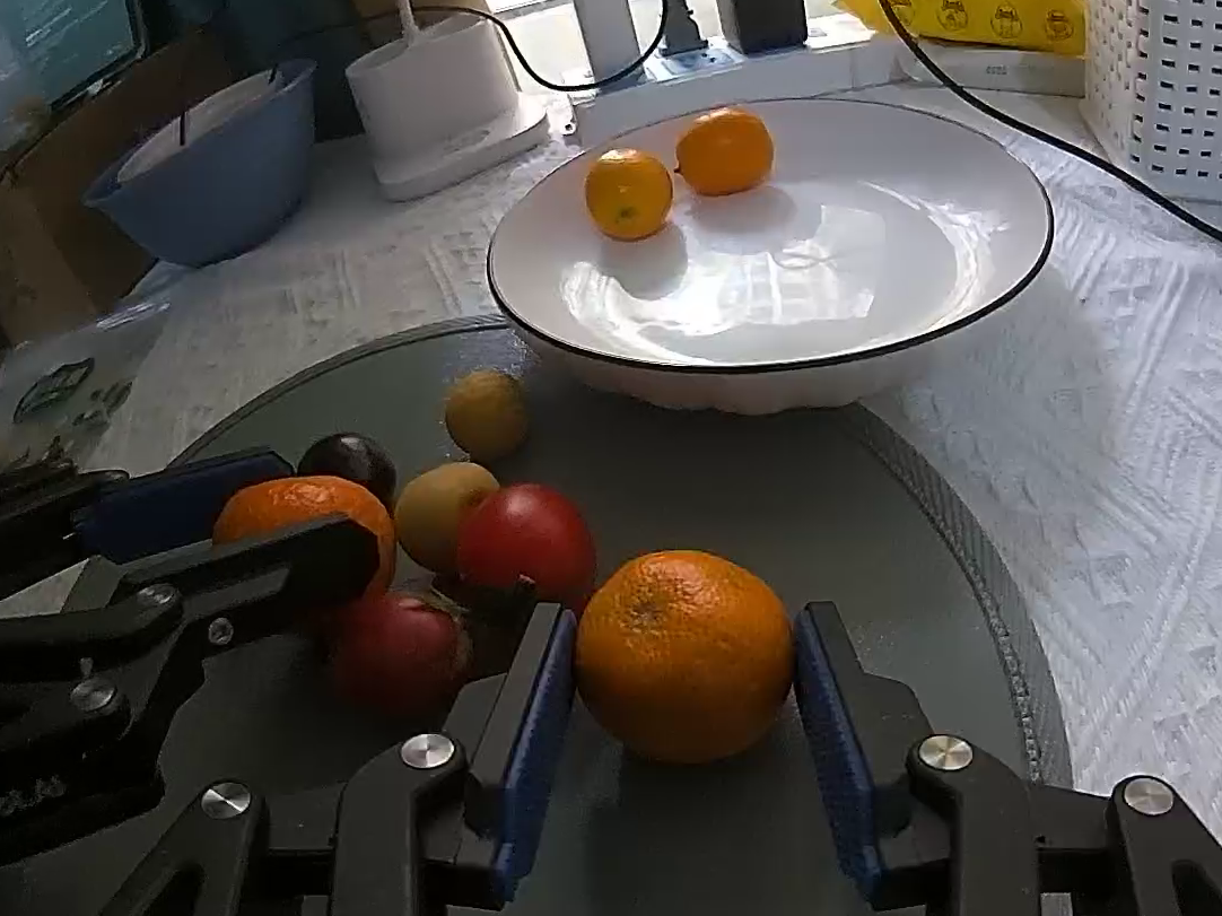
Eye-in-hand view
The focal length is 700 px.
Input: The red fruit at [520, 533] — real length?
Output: 3.0 centimetres
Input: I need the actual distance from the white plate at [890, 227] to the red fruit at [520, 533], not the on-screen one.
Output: 16.2 centimetres
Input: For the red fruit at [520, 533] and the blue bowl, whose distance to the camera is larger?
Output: the blue bowl
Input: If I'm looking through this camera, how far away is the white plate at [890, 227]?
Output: 22.3 centimetres
